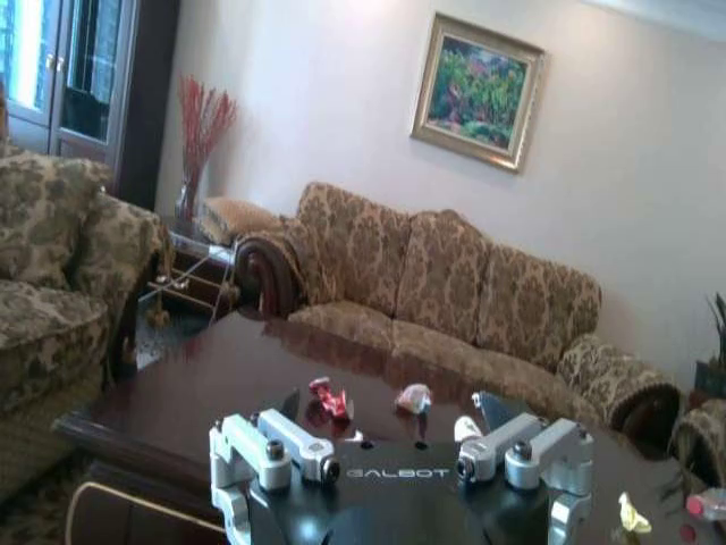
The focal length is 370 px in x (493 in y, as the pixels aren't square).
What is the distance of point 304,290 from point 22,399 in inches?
45.76

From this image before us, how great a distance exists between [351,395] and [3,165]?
4.424 ft

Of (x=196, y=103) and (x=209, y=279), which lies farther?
(x=196, y=103)

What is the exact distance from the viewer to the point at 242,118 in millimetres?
2746

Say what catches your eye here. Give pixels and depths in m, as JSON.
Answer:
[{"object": "red wrapper", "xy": [332, 399], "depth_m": 0.903}]

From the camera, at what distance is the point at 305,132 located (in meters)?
2.727

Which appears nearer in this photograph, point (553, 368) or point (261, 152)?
point (553, 368)

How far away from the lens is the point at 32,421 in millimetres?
1051

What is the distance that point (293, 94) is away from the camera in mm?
2712

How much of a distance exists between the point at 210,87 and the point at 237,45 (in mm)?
310

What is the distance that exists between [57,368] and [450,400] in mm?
1182

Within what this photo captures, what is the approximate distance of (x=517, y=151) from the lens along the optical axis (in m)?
2.642

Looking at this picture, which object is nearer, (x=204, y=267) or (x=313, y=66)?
(x=204, y=267)

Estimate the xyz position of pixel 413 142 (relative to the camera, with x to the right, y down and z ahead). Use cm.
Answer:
(33.6, -74.9, 269.5)

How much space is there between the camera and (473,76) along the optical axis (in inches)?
102.57

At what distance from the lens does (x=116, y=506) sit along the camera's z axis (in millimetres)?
666

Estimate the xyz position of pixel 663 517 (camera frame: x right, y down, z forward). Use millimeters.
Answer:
(739, 447, 914)

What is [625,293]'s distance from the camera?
2.684 meters
